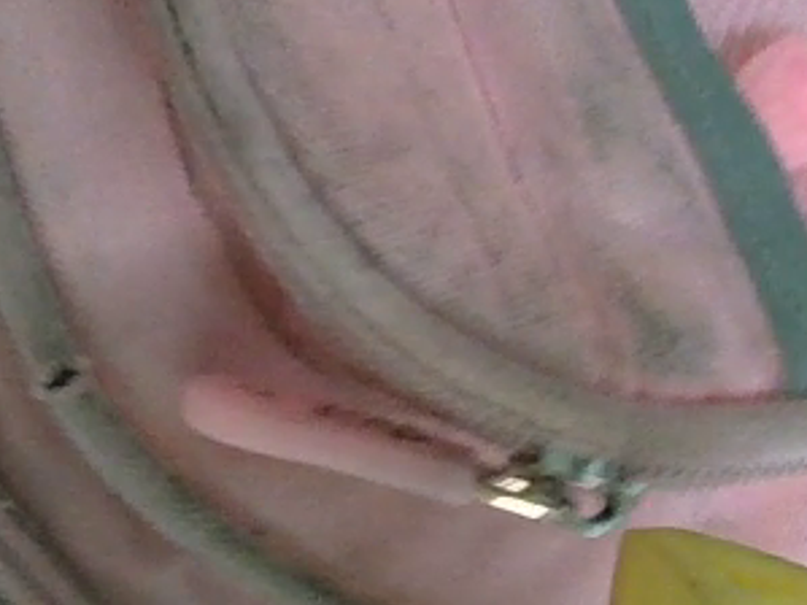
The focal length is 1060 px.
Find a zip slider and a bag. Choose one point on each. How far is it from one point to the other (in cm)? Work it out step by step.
Zip slider: at (587, 495), depth ≈ 10.6 cm
Bag: at (233, 103), depth ≈ 10.8 cm
Gap in the image plane ≈ 5.3 cm
Depth gap = 10.8 − 10.6 = 0.2 cm
Straight-line distance = √(gap in the image plane² + depth gap²) = √(5.3² + 0.2²) = 5.3 cm
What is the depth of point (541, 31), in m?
0.114
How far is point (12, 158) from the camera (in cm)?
11.6
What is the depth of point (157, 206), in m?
0.117
